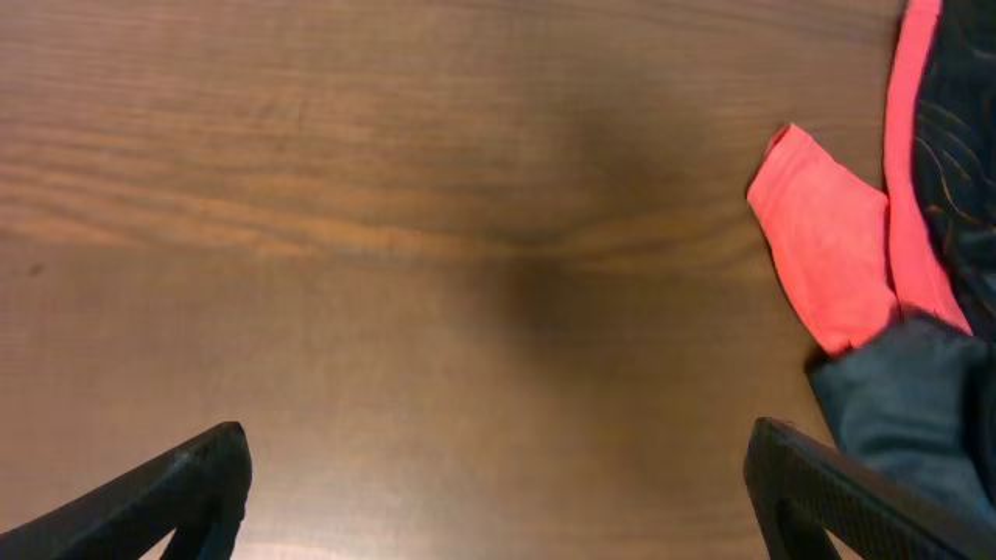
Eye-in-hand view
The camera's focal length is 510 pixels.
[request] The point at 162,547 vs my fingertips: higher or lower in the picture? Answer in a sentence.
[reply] In the picture, the point at 162,547 appears lower than the fingertips.
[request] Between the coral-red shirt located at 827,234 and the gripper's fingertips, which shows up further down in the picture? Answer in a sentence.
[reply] In the picture, the gripper's fingertips appear further down.
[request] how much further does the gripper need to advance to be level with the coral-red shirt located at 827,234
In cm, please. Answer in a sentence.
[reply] The gripper's remaining advance to be level with the coral-red shirt located at 827,234 is 23.1 centimeters.
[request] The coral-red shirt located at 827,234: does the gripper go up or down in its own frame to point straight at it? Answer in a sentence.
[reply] To aim directly at the coral-red shirt located at 827,234, the end effector must shift, in its own frame, down.
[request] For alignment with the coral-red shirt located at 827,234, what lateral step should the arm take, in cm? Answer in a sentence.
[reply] Relative to the jaws, the side-to-side position of the coral-red shirt located at 827,234 is 21.0 centimeters right.
